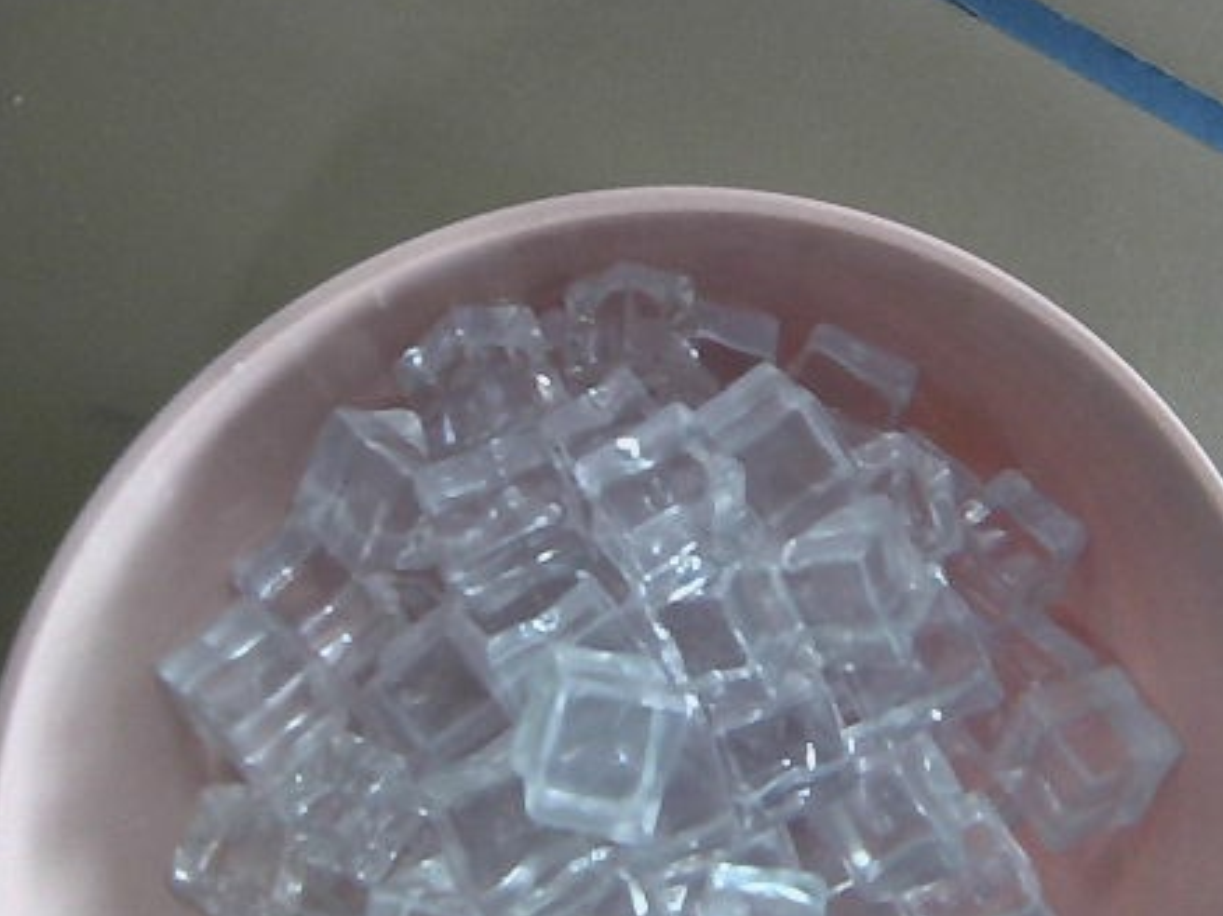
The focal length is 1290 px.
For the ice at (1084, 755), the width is three centimetres.
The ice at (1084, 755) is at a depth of twenty-three centimetres.
